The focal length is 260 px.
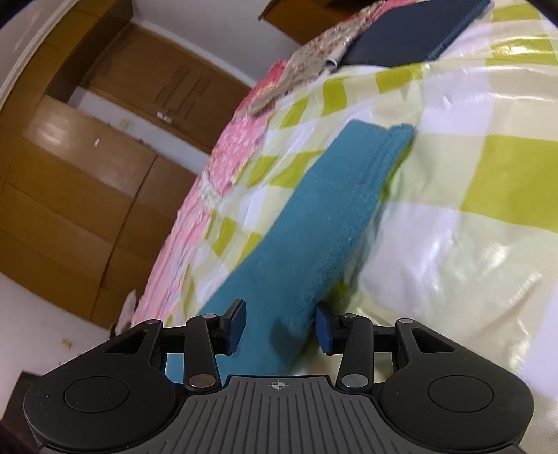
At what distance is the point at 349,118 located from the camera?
210 mm

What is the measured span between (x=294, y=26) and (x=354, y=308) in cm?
136.9

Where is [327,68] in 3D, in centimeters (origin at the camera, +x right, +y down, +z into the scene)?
(7.0, -24.7, 30.8)

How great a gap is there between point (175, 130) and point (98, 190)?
1044 mm

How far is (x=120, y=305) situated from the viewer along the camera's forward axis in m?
1.994

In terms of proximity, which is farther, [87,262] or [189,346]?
[87,262]

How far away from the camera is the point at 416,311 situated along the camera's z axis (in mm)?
94

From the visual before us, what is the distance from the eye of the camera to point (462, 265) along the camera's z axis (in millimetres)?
84

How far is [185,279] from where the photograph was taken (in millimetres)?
448

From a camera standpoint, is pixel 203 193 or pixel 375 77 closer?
pixel 375 77

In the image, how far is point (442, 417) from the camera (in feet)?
0.129

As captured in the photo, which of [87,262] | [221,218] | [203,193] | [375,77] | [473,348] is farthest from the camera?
[87,262]

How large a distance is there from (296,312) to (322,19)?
49.09 inches

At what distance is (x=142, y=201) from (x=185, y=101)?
1.220 m

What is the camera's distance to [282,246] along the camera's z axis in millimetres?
193

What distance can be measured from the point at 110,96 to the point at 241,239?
280.4 centimetres

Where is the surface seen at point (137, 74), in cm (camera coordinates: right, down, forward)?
(-148.5, -175.3, 201.8)

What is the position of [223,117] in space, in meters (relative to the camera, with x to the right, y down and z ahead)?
(-0.592, -1.326, 2.529)

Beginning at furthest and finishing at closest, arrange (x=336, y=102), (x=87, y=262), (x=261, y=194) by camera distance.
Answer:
(x=87, y=262), (x=261, y=194), (x=336, y=102)

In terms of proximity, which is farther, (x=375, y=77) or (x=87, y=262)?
(x=87, y=262)

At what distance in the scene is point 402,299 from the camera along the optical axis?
10.3 centimetres

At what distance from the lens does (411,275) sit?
0.340 feet

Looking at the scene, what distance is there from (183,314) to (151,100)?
8.719ft
